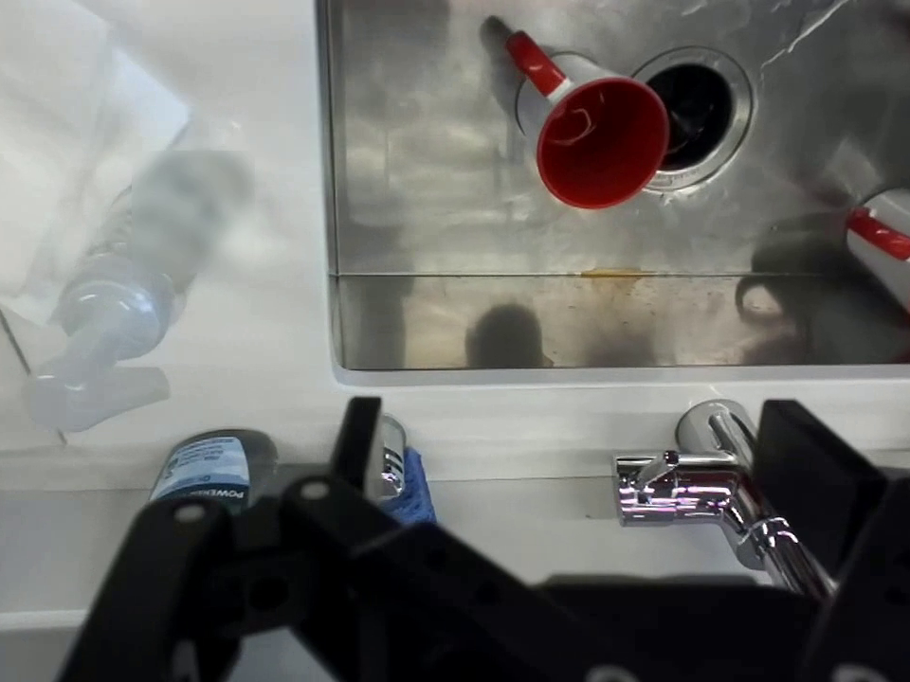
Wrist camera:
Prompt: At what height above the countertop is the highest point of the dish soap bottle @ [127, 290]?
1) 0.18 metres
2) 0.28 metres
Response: 1) 0.18 metres

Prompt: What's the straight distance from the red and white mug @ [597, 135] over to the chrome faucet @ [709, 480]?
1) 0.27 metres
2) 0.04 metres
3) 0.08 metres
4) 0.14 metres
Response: 1) 0.27 metres

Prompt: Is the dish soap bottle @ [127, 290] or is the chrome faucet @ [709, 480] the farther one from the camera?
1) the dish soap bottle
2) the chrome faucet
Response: 2) the chrome faucet

